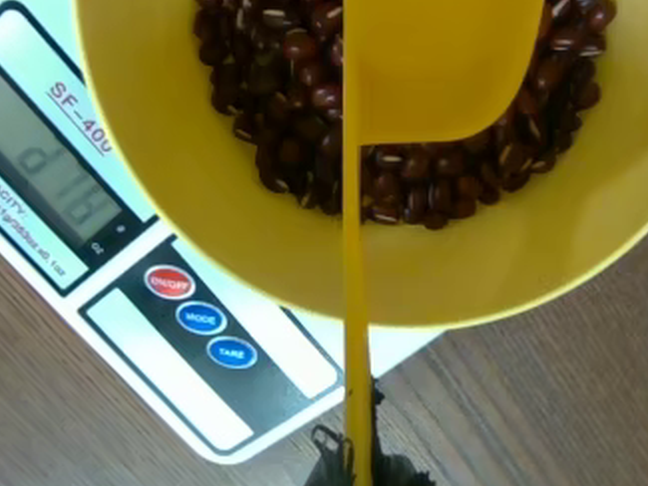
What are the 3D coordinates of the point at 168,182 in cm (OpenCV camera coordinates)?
(-3.1, -1.2, 13.4)

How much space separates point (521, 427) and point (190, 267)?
0.420 ft

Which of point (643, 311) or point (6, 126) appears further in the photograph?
point (643, 311)

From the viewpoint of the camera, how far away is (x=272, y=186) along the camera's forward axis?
0.16 m

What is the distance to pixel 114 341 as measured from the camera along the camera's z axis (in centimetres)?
21.0

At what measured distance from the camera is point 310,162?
0.16 metres

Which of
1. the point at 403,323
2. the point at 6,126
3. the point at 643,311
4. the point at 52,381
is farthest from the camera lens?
the point at 52,381

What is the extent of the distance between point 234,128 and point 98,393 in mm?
124

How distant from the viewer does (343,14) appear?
0.463ft

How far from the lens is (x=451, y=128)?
146 millimetres

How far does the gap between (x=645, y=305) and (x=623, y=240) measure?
0.346ft

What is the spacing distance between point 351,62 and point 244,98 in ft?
0.11

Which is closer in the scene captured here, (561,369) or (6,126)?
(6,126)

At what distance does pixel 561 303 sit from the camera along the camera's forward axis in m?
0.21

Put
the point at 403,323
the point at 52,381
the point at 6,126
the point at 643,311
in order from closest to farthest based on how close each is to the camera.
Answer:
the point at 403,323, the point at 6,126, the point at 643,311, the point at 52,381

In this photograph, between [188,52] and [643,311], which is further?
[643,311]

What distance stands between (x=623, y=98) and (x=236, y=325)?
4.93 inches

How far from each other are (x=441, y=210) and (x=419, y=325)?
0.04 meters

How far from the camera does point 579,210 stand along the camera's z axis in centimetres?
13.6

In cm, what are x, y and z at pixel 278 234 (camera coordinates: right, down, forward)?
(-1.0, -0.2, 15.0)

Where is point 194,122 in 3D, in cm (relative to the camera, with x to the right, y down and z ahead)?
(-2.9, -2.7, 14.9)

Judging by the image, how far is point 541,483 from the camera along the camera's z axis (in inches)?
9.12

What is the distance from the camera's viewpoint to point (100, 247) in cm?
19.9
